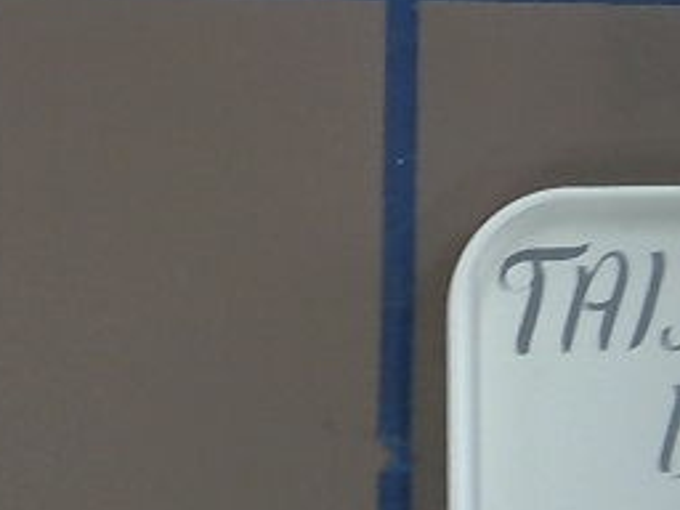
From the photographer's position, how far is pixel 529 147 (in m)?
0.38

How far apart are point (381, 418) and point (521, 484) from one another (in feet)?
0.15

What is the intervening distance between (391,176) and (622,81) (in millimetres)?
79

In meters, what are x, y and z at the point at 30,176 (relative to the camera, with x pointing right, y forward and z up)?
(-0.089, 0.357, 0.023)

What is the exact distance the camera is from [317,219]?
1.212ft

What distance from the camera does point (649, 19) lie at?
1.254 ft

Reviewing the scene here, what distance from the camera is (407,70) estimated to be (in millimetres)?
371

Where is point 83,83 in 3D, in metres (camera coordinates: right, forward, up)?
(-0.075, 0.358, 0.050)

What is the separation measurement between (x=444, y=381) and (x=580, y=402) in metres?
0.04

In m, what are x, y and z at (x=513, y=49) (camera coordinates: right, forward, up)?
(0.054, 0.376, 0.063)

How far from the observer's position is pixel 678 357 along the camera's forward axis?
38.3cm

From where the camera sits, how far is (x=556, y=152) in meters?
0.38

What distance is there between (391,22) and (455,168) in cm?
4.8

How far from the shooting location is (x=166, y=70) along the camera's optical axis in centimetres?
36.1

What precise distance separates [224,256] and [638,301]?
0.13 m

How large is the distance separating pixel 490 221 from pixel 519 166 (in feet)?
0.08

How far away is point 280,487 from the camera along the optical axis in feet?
1.22

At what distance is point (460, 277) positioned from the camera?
0.37 meters
